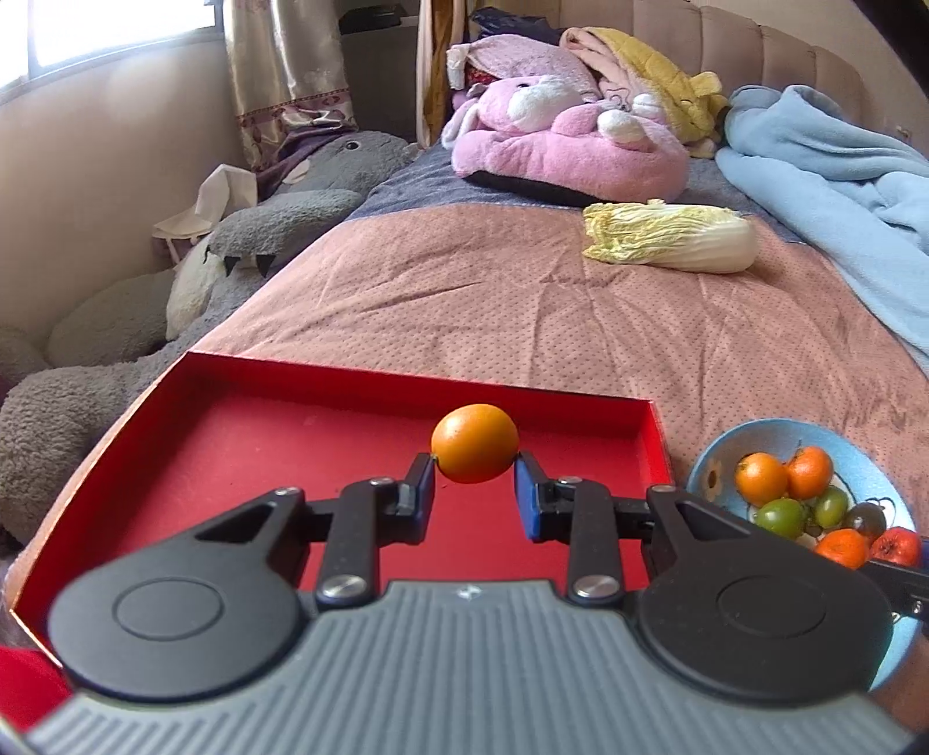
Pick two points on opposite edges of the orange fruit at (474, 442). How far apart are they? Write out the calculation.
True size ~ 2.8 cm
Edges: (457, 408), (493, 478)
Size in pixels = sqrt((493 - 457)**2 + (478 - 408)**2) = 79 px
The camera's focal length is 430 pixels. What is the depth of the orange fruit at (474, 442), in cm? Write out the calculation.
Depth = focal length * true size / size in pixels = 430 * 2.8 / 79 = 15.2 cm
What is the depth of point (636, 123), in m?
0.479
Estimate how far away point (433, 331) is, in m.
0.362
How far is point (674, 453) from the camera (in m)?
0.259
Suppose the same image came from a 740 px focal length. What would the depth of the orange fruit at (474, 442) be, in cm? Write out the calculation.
Depth = focal length * true size / size in pixels = 740 * 2.8 / 79 = 26.2 cm
